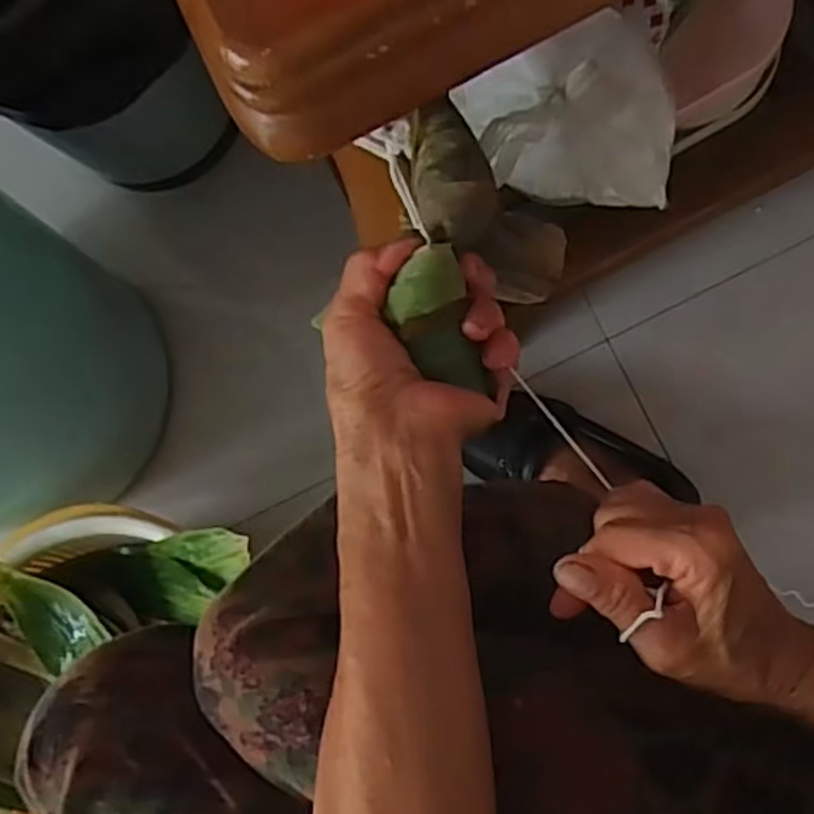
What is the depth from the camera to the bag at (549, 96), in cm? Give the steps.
Opposite edges: (453, 102), (673, 102)
True span across the line of sight ≈ 15.4 cm
Apparent span = 673 − 453 = 220 px
Focal length ≈ 790 px
Depth = focal length × true span ÷ apparent span = 790 × 15.4 ÷ 220 = 55.3 cm
